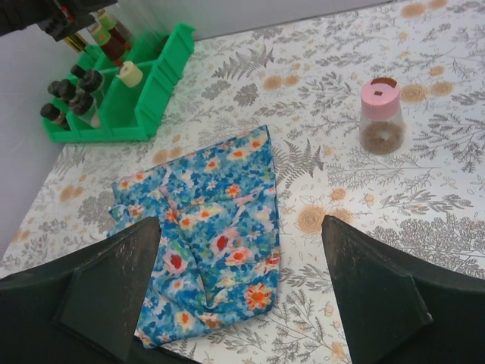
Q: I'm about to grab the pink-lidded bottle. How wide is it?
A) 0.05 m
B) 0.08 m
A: A
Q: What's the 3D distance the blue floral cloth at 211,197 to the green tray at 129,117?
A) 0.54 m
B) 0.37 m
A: B
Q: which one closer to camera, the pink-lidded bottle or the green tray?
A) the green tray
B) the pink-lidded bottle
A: B
